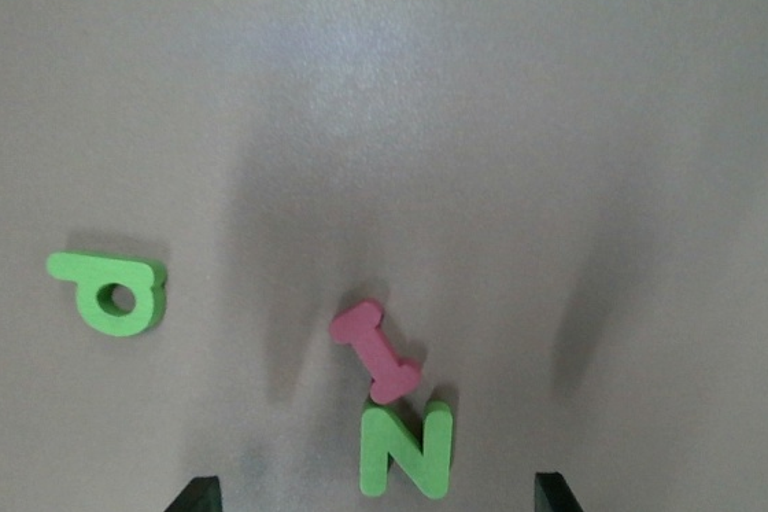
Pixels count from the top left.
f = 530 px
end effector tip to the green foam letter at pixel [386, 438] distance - 1.4cm
